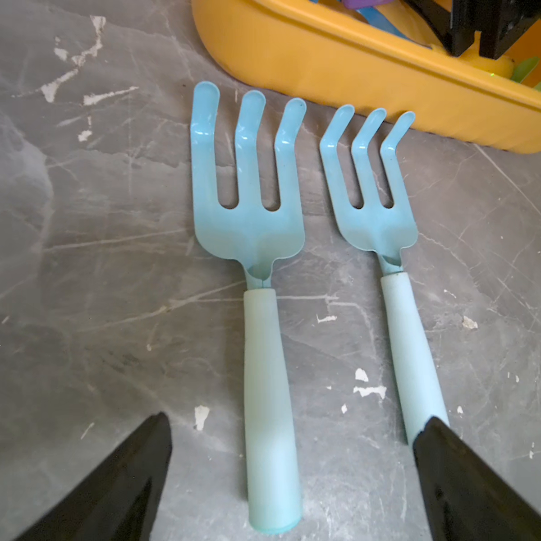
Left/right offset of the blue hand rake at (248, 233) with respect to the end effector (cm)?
2.3 cm to the left
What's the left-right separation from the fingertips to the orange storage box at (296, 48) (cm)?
0.4 cm to the right
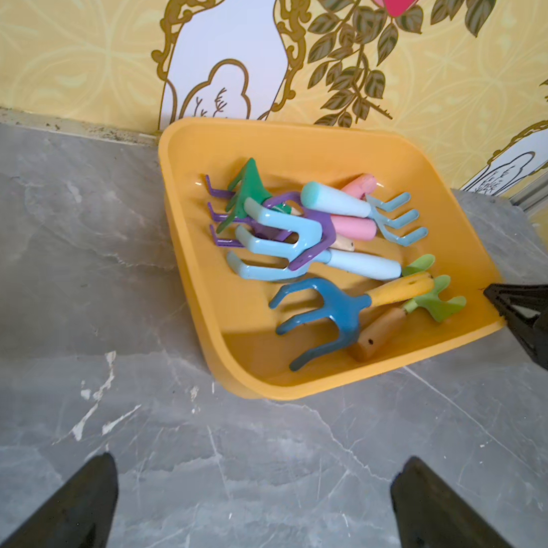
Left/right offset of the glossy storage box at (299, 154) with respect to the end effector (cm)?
5.3 cm to the right
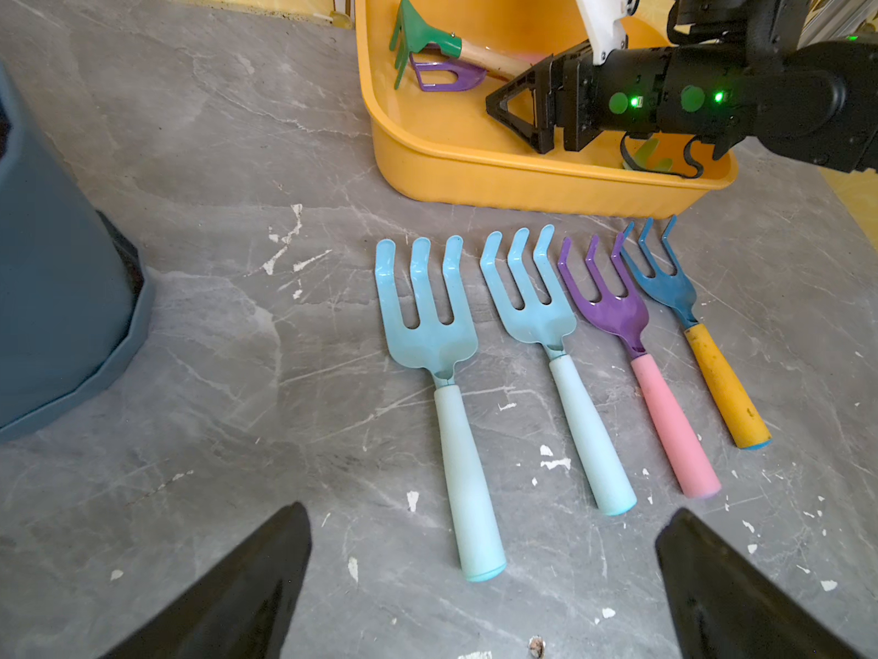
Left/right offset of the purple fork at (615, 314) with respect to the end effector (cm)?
12.0 cm to the right
